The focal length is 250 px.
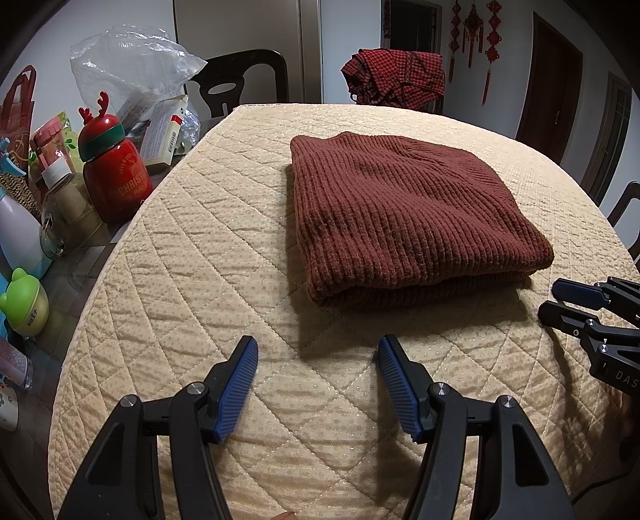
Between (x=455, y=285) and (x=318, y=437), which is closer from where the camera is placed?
(x=318, y=437)

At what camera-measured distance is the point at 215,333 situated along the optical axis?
0.127 m

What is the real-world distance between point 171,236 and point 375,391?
191 millimetres

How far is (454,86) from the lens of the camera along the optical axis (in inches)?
74.75

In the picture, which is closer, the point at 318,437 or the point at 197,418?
the point at 197,418

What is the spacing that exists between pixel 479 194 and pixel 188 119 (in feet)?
1.389

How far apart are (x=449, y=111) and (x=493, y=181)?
317.2 centimetres

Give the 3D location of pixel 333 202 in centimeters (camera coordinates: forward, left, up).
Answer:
(12.5, -1.0, 3.8)

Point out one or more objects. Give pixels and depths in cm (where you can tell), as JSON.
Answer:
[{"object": "folded rust knit sweater", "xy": [404, 216], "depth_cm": 11.9}, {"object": "clear plastic bag", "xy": [132, 60]}]

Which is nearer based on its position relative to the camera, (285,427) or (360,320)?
(285,427)

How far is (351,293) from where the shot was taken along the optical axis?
4.69 inches

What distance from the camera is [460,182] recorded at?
0.486 feet

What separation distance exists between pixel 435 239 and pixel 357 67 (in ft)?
3.510

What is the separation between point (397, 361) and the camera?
3.64 inches

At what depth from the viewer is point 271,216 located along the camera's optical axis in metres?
0.191

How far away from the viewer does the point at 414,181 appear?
155 millimetres

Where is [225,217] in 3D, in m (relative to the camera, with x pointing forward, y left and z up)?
(0.193, 0.075, 0.048)

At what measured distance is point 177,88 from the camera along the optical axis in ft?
0.963
